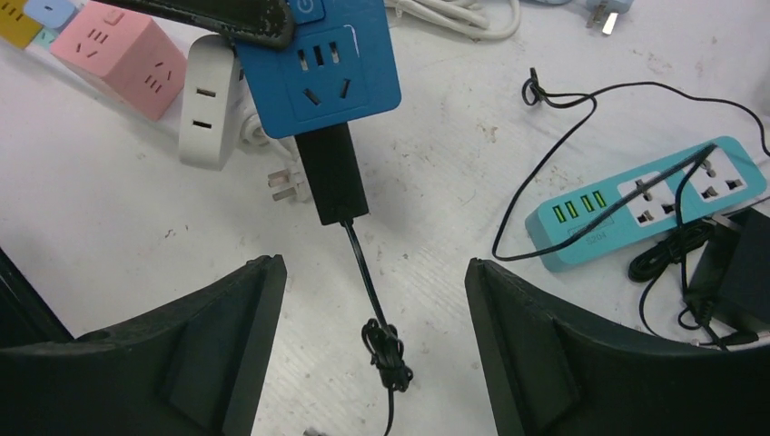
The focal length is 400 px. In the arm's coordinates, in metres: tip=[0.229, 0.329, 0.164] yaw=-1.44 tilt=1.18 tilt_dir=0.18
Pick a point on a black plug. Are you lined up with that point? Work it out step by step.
Black plug: at (332, 175)
Going straight down, the gripper lands at: (397, 304)
Error right in the image ≈ -0.023 m
Error up in the image ≈ 0.047 m
Image right, in the arm's axes = (cos(yaw), sin(yaw)) = (cos(-1.44), sin(-1.44)) = (0.130, -0.991)
Image up, in the arm's axes = (-sin(yaw), cos(yaw)) = (0.991, 0.130)
Move = error right × image right + error up × image up = -0.023 × (0.130, -0.991) + 0.047 × (0.991, 0.130) = (0.044, 0.029) m
Target = tip + move = (0.229, 0.329) + (0.044, 0.029) = (0.273, 0.358) m
Distance to move = √(0.044² + 0.029²) = 0.053 m
Lined up (within 0.02 m)? 0.053 ≥ 0.02, so no
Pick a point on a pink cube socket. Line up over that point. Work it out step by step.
Pink cube socket: at (123, 59)
Going straight down, the gripper lands at: (397, 304)
Error right in the image ≈ -0.189 m
Error up in the image ≈ 0.163 m
Image right, in the arm's axes = (cos(yaw), sin(yaw)) = (cos(-1.44), sin(-1.44)) = (0.130, -0.991)
Image up, in the arm's axes = (-sin(yaw), cos(yaw)) = (0.991, 0.130)
Move = error right × image right + error up × image up = -0.189 × (0.130, -0.991) + 0.163 × (0.991, 0.130) = (0.137, 0.208) m
Target = tip + move = (0.229, 0.329) + (0.137, 0.208) = (0.366, 0.537) m
Distance to move = √(0.137² + 0.208²) = 0.249 m
Lined up already (within 0.02 m)? 0.249 ≥ 0.02, so no
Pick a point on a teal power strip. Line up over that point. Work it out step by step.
Teal power strip: at (646, 201)
Going straight down, the gripper lands at: (397, 304)
Error right in the image ≈ 0.178 m
Error up in the image ≈ 0.067 m
Image right, in the arm's axes = (cos(yaw), sin(yaw)) = (cos(-1.44), sin(-1.44)) = (0.130, -0.991)
Image up, in the arm's axes = (-sin(yaw), cos(yaw)) = (0.991, 0.130)
Move = error right × image right + error up × image up = 0.178 × (0.130, -0.991) + 0.067 × (0.991, 0.130) = (0.090, -0.168) m
Target = tip + move = (0.229, 0.329) + (0.090, -0.168) = (0.319, 0.161) m
Distance to move = √(0.090² + (-0.168)²) = 0.191 m
Lined up already (within 0.02 m)? 0.191 ≥ 0.02, so no
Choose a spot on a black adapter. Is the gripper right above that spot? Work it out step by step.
Black adapter: at (731, 273)
Going straight down, the gripper lands at: (397, 304)
Error right in the image ≈ 0.219 m
Error up in the image ≈ 0.015 m
Image right, in the arm's axes = (cos(yaw), sin(yaw)) = (cos(-1.44), sin(-1.44)) = (0.130, -0.991)
Image up, in the arm's axes = (-sin(yaw), cos(yaw)) = (0.991, 0.130)
Move = error right × image right + error up × image up = 0.219 × (0.130, -0.991) + 0.015 × (0.991, 0.130) = (0.043, -0.215) m
Target = tip + move = (0.229, 0.329) + (0.043, -0.215) = (0.272, 0.114) m
Distance to move = √(0.043² + (-0.215)²) = 0.219 m
Lined up (within 0.02 m)? 0.219 ≥ 0.02, so no
